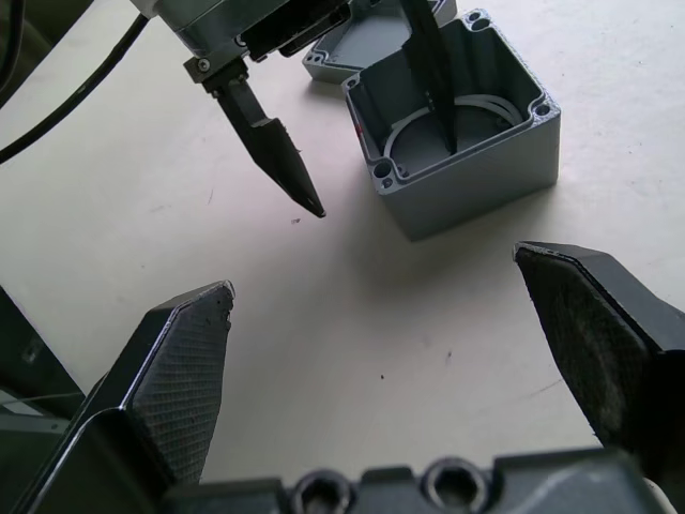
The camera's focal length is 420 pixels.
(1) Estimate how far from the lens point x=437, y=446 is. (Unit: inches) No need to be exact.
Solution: 6 in
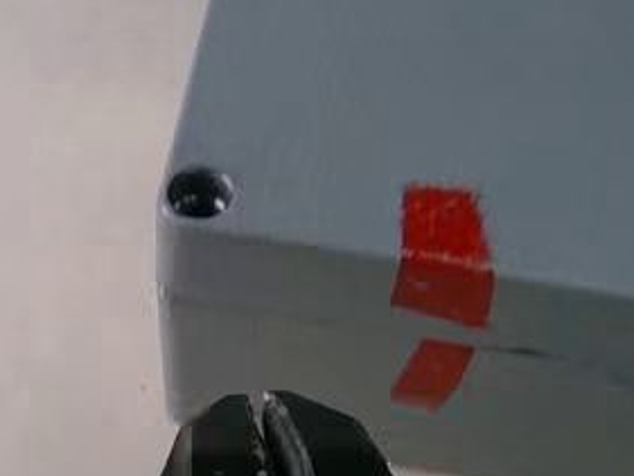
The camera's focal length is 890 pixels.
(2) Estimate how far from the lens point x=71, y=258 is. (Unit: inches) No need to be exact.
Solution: 6 in
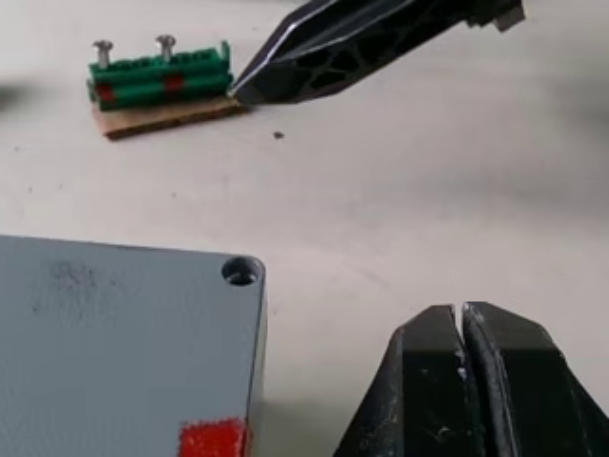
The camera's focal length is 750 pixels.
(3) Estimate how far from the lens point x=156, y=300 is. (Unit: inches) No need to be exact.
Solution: 6 in
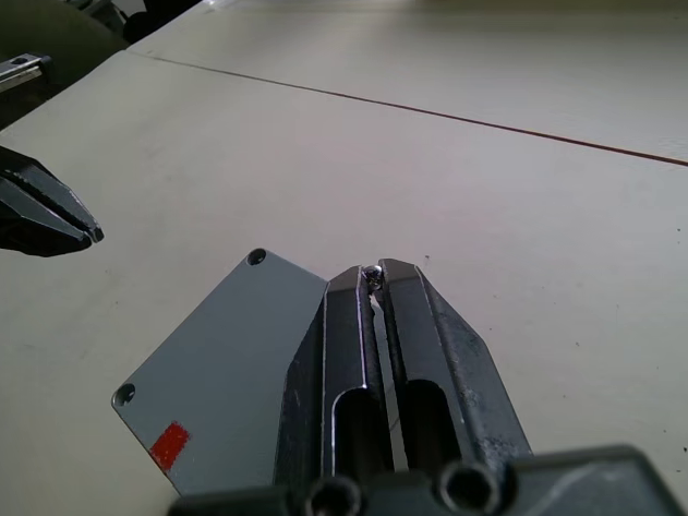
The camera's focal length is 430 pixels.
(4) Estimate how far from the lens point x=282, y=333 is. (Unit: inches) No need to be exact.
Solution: 5 in
